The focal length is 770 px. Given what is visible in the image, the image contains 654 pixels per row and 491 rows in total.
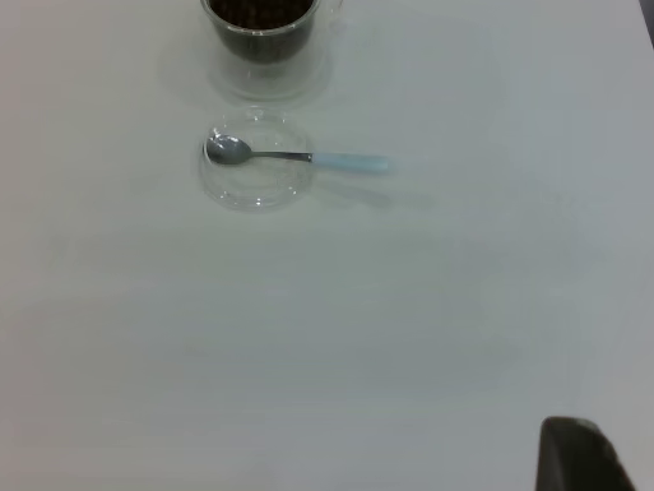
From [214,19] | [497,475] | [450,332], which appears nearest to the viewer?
[497,475]

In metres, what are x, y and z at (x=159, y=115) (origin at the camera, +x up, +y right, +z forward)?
(0.100, -0.128, 0.604)

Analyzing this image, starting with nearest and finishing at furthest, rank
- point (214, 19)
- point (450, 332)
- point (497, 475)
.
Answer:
point (497, 475) → point (450, 332) → point (214, 19)

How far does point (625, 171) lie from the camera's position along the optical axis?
0.573 metres

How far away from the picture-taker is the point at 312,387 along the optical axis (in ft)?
1.593

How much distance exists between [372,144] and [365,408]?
209 mm

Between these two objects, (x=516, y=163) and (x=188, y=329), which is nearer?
(x=188, y=329)

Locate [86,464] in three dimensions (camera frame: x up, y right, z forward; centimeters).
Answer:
(-13.0, -14.2, 46.1)

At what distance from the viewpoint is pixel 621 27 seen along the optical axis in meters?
0.651

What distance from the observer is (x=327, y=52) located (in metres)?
0.638

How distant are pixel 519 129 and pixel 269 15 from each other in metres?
0.206

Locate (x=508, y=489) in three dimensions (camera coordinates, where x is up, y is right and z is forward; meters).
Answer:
(-0.143, 0.106, 0.452)

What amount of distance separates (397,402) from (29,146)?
0.333 meters

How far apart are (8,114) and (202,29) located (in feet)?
0.549

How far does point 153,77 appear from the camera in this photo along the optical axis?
0.624 meters

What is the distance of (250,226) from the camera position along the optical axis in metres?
0.549

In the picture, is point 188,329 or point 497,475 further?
point 188,329

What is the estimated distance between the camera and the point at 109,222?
0.551m

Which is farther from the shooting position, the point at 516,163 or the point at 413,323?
the point at 516,163

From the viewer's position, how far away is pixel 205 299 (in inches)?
20.44

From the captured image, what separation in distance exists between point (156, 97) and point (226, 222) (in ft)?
0.434

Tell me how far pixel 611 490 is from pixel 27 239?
0.510 metres

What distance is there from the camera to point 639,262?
0.532 m
